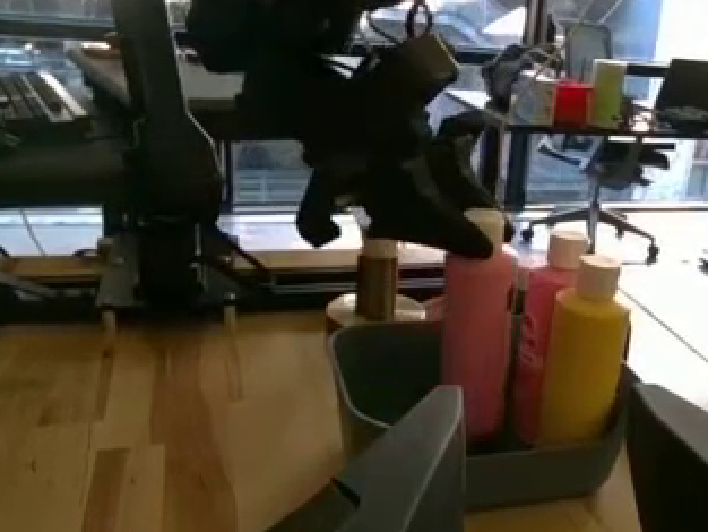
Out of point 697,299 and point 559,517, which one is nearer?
point 559,517

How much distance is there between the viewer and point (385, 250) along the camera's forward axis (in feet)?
2.283

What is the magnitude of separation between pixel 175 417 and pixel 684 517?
0.536 metres

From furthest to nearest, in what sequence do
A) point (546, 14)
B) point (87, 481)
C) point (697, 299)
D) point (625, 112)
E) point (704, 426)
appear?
1. point (546, 14)
2. point (697, 299)
3. point (625, 112)
4. point (87, 481)
5. point (704, 426)

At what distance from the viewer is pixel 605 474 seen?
0.474 m

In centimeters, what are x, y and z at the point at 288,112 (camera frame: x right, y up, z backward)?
(-4.0, 10.1, -50.1)

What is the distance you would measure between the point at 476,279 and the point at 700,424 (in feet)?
1.349

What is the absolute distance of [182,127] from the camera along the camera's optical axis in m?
0.697

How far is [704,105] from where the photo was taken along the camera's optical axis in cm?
256.7

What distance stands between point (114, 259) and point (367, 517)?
77.6 centimetres

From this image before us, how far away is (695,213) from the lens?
160.41 inches

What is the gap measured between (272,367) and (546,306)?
0.266 metres

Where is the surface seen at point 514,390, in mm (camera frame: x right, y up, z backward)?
(119, -92, -527)

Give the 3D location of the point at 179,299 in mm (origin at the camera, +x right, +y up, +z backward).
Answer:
(-161, -33, -738)

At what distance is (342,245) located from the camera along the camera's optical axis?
92.6 cm

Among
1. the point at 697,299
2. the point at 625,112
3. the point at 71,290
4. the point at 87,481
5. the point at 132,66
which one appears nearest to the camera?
the point at 87,481

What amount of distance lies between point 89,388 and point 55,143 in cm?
55.2

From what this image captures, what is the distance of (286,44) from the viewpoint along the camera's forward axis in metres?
0.486

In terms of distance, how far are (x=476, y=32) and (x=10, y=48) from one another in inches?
79.59

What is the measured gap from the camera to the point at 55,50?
3.378m

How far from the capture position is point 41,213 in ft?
3.456

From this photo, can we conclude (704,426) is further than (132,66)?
No

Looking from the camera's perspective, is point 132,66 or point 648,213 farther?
point 648,213
